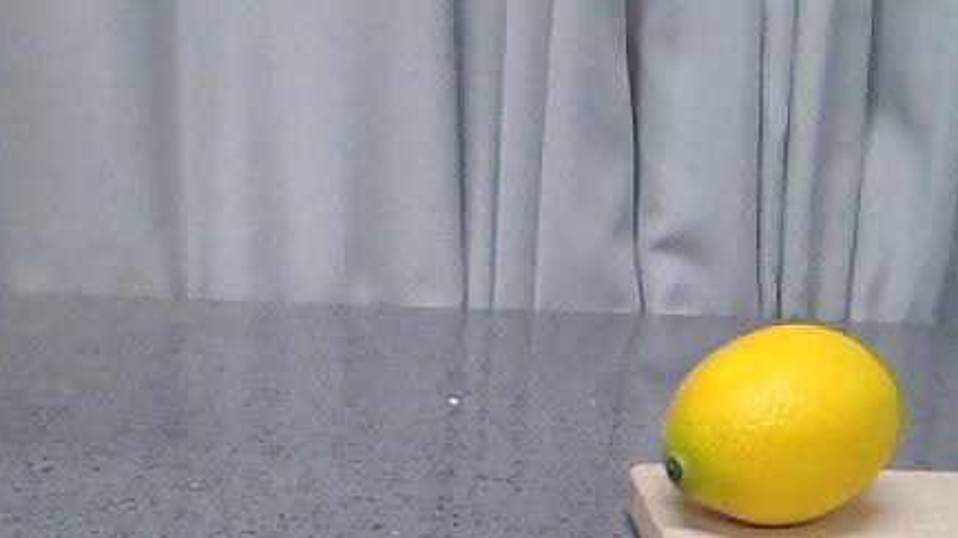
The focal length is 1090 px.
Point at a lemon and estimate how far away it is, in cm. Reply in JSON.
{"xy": [782, 423], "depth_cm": 35.1}
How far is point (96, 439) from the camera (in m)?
0.479
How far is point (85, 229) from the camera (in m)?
0.717
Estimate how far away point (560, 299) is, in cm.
74.0
